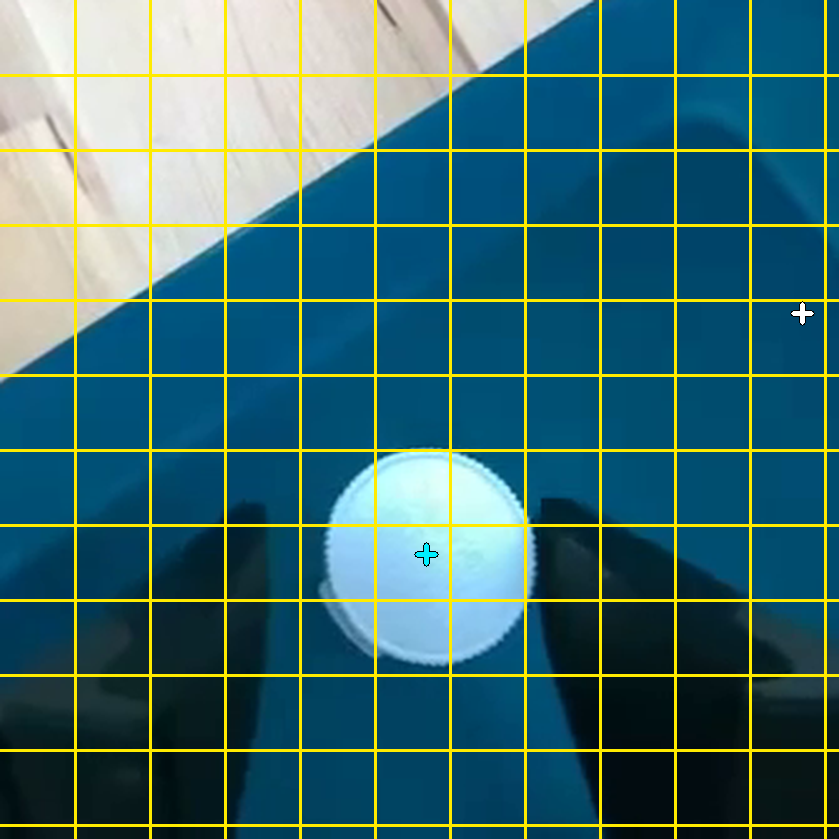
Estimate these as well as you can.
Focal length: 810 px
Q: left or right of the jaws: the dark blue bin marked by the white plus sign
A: right
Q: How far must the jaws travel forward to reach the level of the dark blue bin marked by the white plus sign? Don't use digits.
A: eight centimetres
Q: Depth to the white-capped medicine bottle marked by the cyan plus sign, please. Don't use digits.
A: ten centimetres
